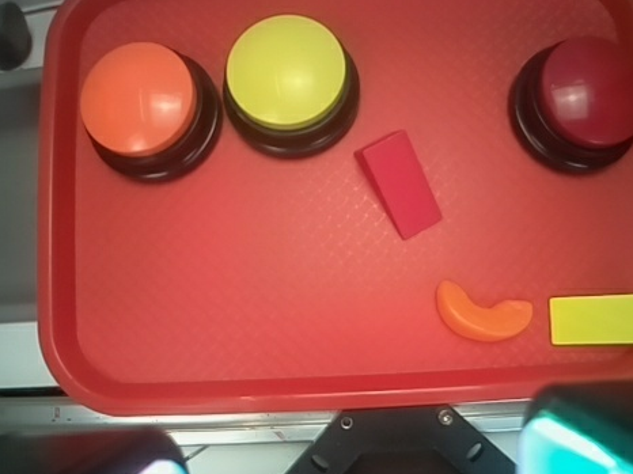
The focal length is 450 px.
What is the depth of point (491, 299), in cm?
28.9
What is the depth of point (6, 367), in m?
0.296
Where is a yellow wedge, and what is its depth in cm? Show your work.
Location: (607, 317)
Opposite edges: (607, 295), (608, 344)
Span in pixels = √((608 − 607)² + (344 − 295)²) = 49 px
Actual span ≈ 3.1 cm
Distance from the camera = focal length × actual span ÷ span in pixels = 450 × 3.1 ÷ 49 = 28.5 cm
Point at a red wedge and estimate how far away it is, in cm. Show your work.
Location: (401, 184)
Opposite edges: (378, 140), (425, 227)
Span in pixels = √((425 − 378)² + (227 − 140)²) = 99 px
Actual span ≈ 6.2 cm
Distance from the camera = focal length × actual span ÷ span in pixels = 450 × 6.2 ÷ 99 = 28.2 cm
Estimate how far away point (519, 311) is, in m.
0.283
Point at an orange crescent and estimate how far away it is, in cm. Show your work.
Location: (484, 314)
Opposite edges: (437, 304), (526, 327)
Span in pixels = √((526 − 437)² + (327 − 304)²) = 92 px
Actual span ≈ 5.8 cm
Distance from the camera = focal length × actual span ÷ span in pixels = 450 × 5.8 ÷ 92 = 28.4 cm
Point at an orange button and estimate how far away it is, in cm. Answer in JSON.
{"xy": [150, 99], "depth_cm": 25.6}
